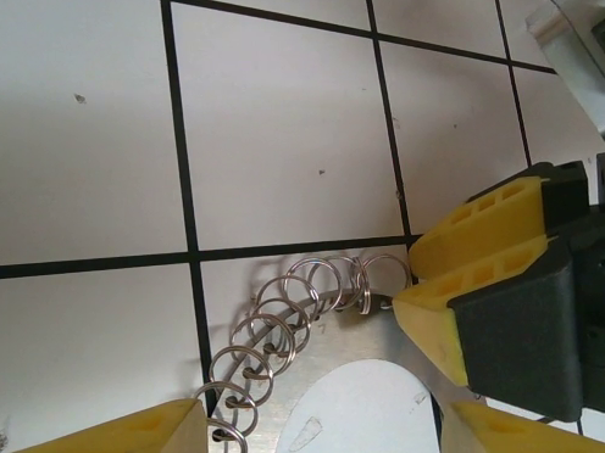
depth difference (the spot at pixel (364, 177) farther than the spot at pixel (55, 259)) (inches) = 2.5
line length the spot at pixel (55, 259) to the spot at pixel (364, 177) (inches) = 5.0
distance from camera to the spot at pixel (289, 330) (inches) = 7.1
